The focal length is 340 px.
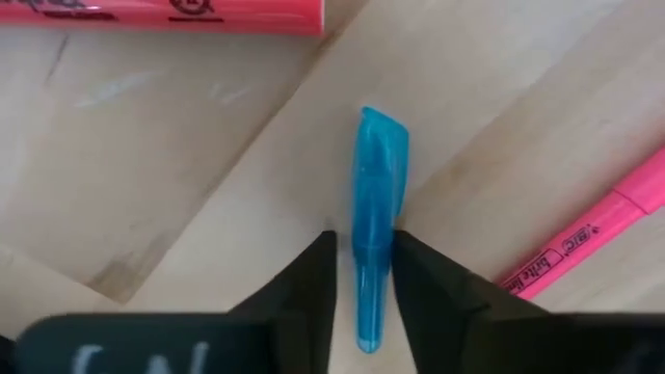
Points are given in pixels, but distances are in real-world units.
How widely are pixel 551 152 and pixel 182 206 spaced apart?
114 mm

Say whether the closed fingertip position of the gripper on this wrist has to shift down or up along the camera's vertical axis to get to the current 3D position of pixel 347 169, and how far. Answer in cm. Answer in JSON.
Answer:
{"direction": "up", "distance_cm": 2.5}

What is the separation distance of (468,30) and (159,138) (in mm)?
88

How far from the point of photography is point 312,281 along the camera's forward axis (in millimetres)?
70

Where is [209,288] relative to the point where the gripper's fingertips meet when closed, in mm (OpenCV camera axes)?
(-56, 16, 12)

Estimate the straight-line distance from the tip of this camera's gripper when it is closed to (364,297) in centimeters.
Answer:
1.7

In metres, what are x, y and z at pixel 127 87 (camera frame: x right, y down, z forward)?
(-0.056, -0.028, 0.090)

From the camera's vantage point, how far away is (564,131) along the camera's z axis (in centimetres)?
9.5

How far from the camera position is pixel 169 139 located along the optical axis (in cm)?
9.6

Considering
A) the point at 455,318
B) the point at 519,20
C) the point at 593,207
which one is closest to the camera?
the point at 455,318

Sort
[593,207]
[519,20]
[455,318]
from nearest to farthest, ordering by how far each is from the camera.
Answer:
[455,318] → [519,20] → [593,207]

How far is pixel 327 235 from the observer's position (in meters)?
0.10

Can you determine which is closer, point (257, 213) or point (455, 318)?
point (455, 318)

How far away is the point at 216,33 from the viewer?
3.27 inches

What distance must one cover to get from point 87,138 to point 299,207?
65mm

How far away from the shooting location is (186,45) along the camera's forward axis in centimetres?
8.4

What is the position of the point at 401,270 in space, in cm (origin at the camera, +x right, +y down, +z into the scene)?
(1.8, 2.2, 9.2)

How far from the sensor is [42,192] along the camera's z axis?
10.5 centimetres

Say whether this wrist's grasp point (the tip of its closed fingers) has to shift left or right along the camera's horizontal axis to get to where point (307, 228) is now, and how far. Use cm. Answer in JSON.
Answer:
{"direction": "left", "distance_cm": 1.9}

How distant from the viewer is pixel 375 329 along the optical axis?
11.7 centimetres

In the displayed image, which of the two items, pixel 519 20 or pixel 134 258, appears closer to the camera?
pixel 519 20

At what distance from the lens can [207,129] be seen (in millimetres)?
95

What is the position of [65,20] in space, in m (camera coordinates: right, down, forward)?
(-0.059, -0.037, 0.072)

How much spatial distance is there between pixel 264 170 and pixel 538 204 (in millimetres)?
86

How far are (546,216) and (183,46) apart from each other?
11.7cm
